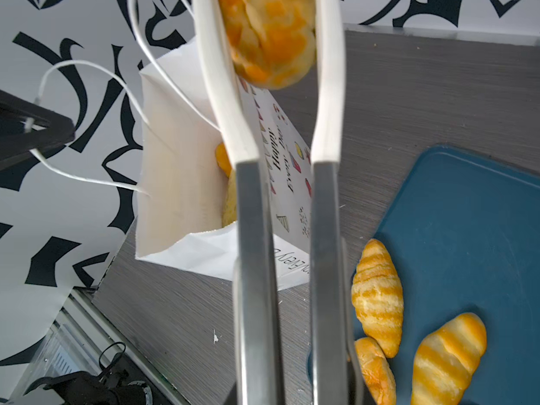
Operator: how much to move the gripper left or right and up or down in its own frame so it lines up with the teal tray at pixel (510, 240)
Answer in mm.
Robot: right by 275, then down by 112
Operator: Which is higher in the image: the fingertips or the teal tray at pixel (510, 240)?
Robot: the teal tray at pixel (510, 240)
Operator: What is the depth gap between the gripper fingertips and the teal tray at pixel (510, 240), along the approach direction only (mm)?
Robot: 253
